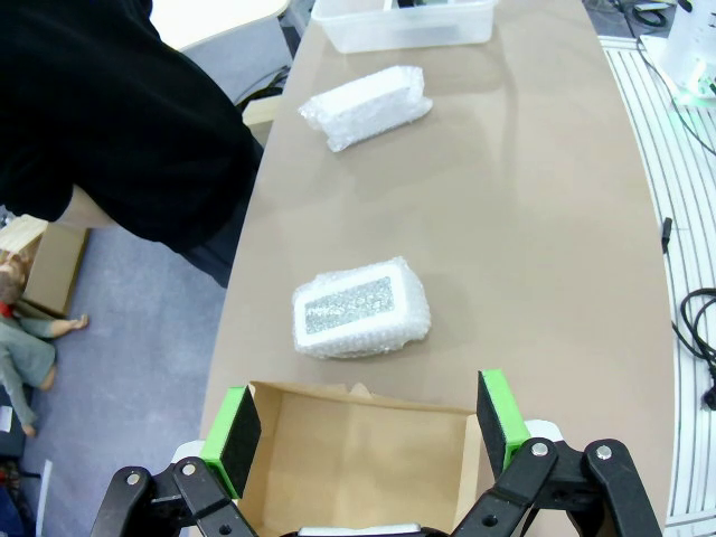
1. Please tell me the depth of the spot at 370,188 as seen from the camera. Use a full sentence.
From the lens, the spot at 370,188 is about 22.4 inches away.
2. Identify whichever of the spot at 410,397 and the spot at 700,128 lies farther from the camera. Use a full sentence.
Checking the spot at 410,397 against the spot at 700,128, the farther from the camera turns out to be the spot at 700,128.
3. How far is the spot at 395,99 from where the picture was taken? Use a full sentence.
The range from the camera to the spot at 395,99 is 21.3 inches.
